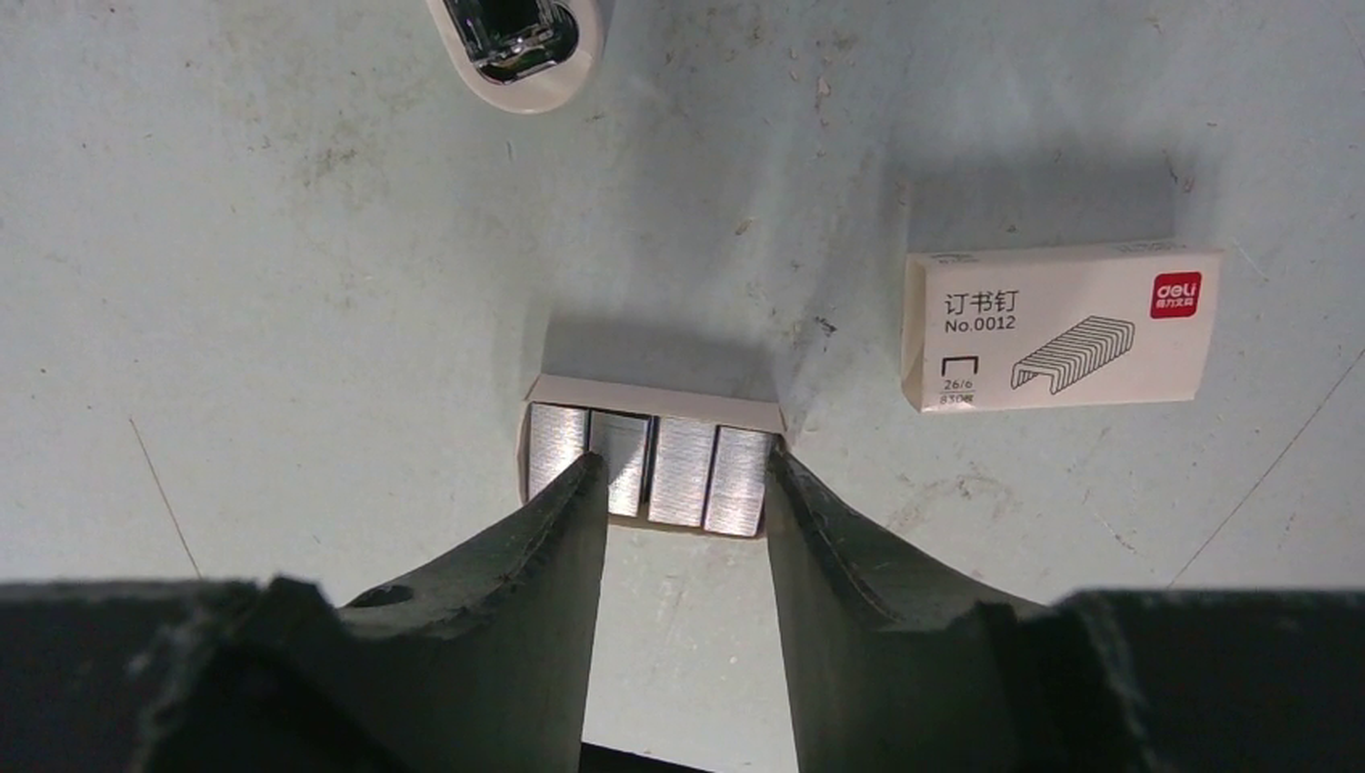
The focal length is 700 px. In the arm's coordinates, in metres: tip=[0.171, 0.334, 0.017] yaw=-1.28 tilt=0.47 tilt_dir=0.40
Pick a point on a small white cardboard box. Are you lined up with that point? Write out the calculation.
Small white cardboard box: at (1059, 326)
Spot straight below the gripper: (686, 458)
Offset right in the image ≈ 0.072 m
Offset up in the image ≈ 0.034 m
Image right, in the arm's axes = (cos(yaw), sin(yaw)) = (cos(-1.28), sin(-1.28)) = (0.287, -0.958)
Image up, in the arm's axes = (-sin(yaw), cos(yaw)) = (0.958, 0.287)
Move = offset right × image right + offset up × image up = 0.072 × (0.287, -0.958) + 0.034 × (0.958, 0.287) = (0.053, -0.059) m
New position = tip + move = (0.171, 0.334) + (0.053, -0.059) = (0.224, 0.275) m
Distance to move = √(0.053² + (-0.059)²) = 0.079 m
Lined up (within 0.02 m)? 0.079 ≥ 0.02, so no
